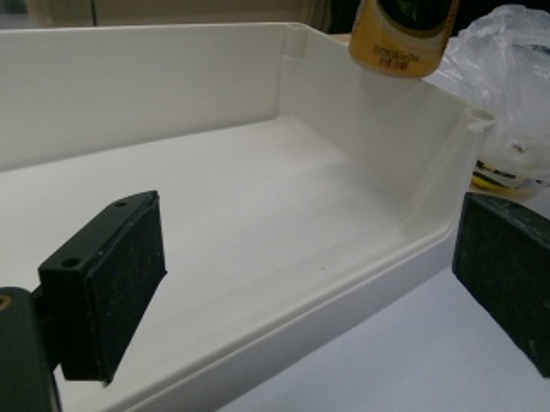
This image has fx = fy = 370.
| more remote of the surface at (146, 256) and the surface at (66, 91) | the surface at (66, 91) |
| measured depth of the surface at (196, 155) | 285 millimeters |
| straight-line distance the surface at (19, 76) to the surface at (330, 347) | 237 millimeters |
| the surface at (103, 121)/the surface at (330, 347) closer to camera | the surface at (330, 347) |
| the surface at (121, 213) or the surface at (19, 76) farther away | the surface at (19, 76) |
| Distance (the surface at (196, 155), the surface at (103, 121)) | 69 millimeters |
